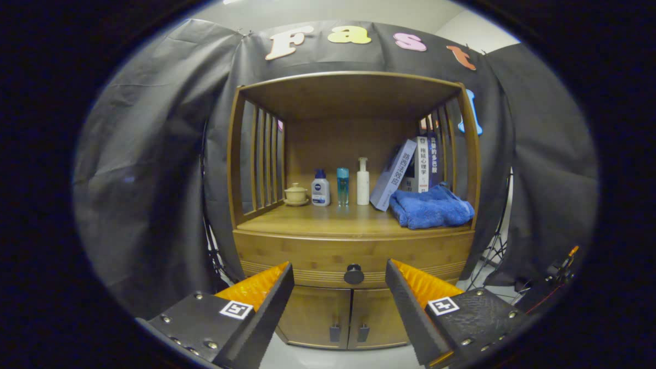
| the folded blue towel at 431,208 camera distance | 33.6 cm |
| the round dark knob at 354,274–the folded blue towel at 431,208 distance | 22.7 cm |
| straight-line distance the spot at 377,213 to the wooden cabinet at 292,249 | 29.9 cm |
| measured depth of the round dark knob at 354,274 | 31.9 cm |
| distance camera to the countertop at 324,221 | 46.8 cm |
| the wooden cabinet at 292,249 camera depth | 35.9 cm |
